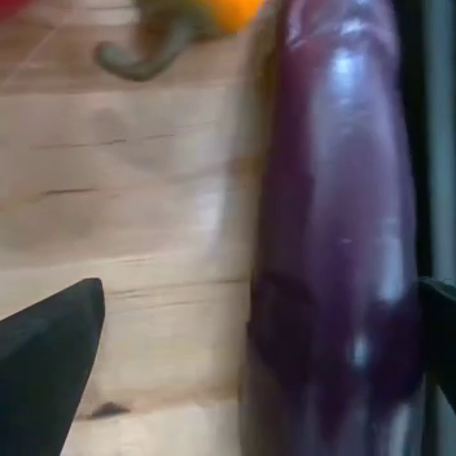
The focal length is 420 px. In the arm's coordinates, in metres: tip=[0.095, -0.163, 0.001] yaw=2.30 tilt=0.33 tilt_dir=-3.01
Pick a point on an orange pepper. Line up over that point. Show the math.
Orange pepper: at (189, 13)
Spot straight below the gripper: (265, 295)
Offset right in the picture ≈ -0.020 m
Offset up in the picture ≈ 0.066 m
Picture right, in the arm's axes = (cos(yaw), sin(yaw)) = (cos(2.30), sin(2.30)) = (-0.666, 0.746)
Picture up, in the arm's axes = (-sin(yaw), cos(yaw)) = (-0.746, -0.666)
Move = offset right × picture right + offset up × picture up = -0.020 × (-0.666, 0.746) + 0.066 × (-0.746, -0.666) = (-0.036, -0.059) m
Goal = tip + move = (0.095, -0.163) + (-0.036, -0.059) = (0.059, -0.222) m
Length of the move = √((-0.036)² + (-0.059)²) = 0.069 m
Already lined up (within 0.02 m)? 0.069 ≥ 0.02, so no
